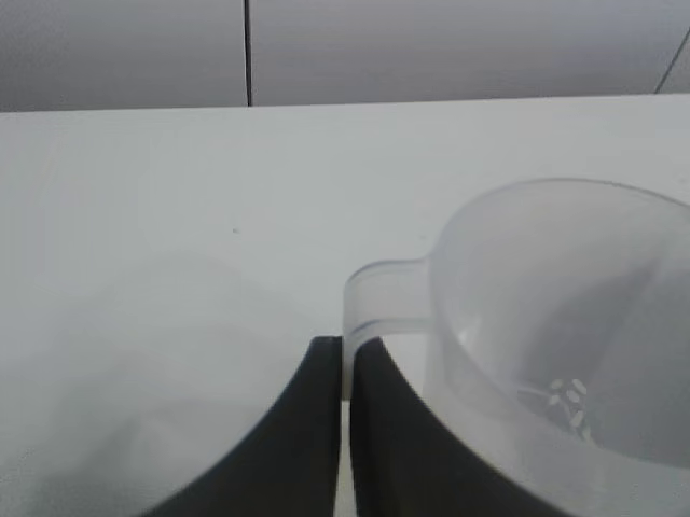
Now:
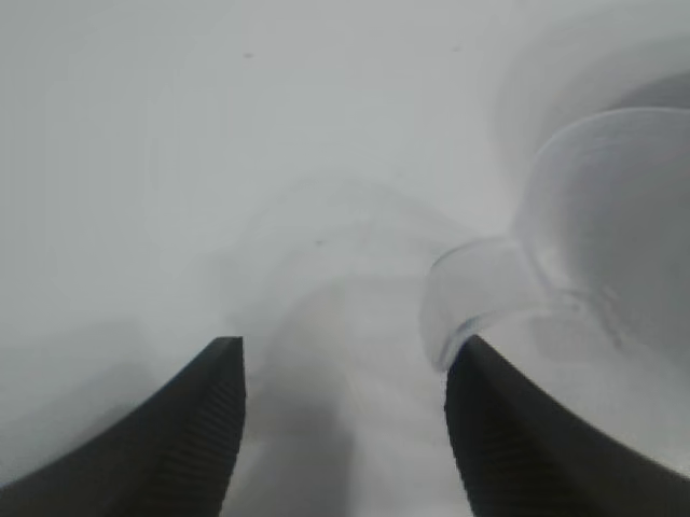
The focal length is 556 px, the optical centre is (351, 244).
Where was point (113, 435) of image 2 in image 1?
on the gripper
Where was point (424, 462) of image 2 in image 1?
out of view
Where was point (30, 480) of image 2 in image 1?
on the gripper
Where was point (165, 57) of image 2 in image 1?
[152, 235]
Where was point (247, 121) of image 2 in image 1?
[225, 306]
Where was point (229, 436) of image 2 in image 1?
on the gripper
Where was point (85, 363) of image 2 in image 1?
out of view
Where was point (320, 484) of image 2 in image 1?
out of view
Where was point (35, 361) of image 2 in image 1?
out of view
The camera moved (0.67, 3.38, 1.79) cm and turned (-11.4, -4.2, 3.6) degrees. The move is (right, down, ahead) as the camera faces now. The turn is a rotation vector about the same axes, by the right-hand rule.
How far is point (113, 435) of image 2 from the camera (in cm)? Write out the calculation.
Match in image 1: it moves with the camera, so can't triangulate
Estimated depth ≈ 8.1 cm
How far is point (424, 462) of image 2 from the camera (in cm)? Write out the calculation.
Match in image 1: out of view, so can't triangulate
Estimated depth ≈ 16.5 cm
